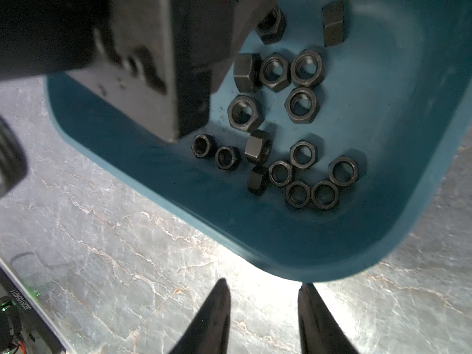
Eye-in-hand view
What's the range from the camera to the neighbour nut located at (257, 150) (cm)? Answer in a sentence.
The distance from the camera to the neighbour nut located at (257, 150) is 14.0 cm.
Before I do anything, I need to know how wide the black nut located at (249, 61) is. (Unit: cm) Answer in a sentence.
From the image, the width of the black nut located at (249, 61) is estimated at 1.8 cm.
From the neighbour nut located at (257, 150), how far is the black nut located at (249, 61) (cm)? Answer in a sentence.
The distance from the neighbour nut located at (257, 150) to the black nut located at (249, 61) is 5.7 cm.
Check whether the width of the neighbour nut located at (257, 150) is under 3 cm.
Yes.
